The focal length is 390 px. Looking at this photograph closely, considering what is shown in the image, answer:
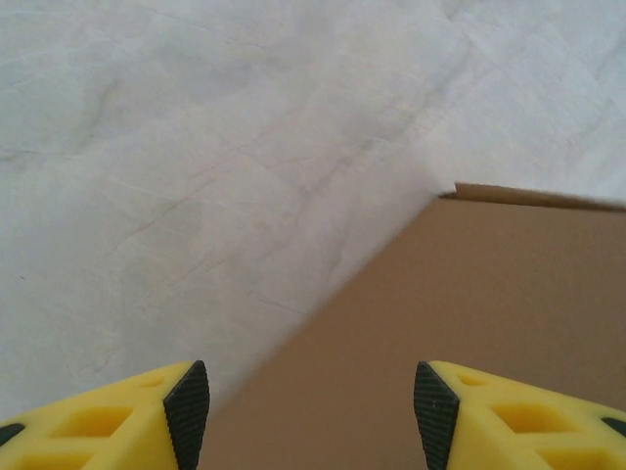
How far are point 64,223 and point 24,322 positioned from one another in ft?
0.158

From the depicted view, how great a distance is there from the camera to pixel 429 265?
7.64 inches

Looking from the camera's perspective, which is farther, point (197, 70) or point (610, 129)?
point (610, 129)

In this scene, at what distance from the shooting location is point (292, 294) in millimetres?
216

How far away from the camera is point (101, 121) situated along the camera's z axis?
18.0 centimetres

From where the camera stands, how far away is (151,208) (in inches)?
7.45

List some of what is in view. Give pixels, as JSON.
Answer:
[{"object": "flat brown panel", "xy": [469, 313]}]

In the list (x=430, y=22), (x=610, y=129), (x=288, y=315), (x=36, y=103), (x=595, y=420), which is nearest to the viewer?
(x=595, y=420)

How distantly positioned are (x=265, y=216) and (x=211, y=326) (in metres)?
0.065

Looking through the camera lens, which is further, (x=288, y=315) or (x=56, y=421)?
(x=288, y=315)

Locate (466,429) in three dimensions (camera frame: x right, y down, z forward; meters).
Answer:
(0.027, 0.033, 0.066)

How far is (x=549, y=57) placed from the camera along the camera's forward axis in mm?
272

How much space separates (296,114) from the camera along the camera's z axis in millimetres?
212

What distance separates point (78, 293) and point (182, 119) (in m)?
0.097

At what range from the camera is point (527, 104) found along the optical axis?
267 mm

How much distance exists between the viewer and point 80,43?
0.576 feet

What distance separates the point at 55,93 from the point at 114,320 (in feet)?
0.358

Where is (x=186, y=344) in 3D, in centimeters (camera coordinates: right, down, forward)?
(-6.3, 5.6, 19.8)
